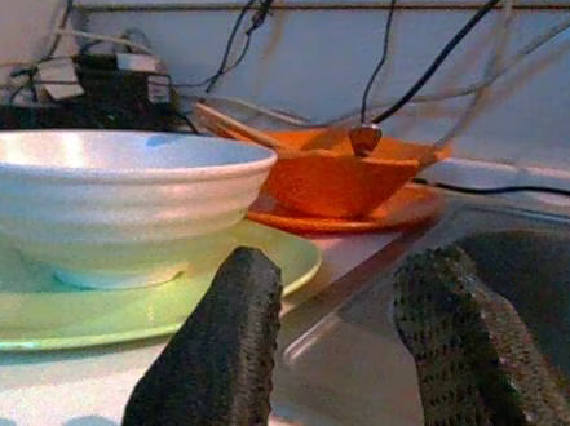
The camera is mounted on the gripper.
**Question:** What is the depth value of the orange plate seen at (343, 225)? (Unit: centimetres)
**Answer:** Measured from the camera, the orange plate seen at (343, 225) is 39.8 cm away.

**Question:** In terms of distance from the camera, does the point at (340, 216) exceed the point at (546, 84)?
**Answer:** Nope.

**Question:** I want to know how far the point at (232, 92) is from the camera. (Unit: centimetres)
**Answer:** The depth of the point at (232, 92) is 71.5 cm.

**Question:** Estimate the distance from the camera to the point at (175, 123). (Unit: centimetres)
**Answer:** From the viewpoint of this photo, the point at (175, 123) is 74.7 cm away.

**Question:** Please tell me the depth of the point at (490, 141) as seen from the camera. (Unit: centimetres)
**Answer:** Looking through the camera, the point at (490, 141) is about 55.7 cm away.

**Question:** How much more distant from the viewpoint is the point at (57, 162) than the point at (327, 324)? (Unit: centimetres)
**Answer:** The point at (57, 162) is farther from the camera than the point at (327, 324) by 7.2 cm.

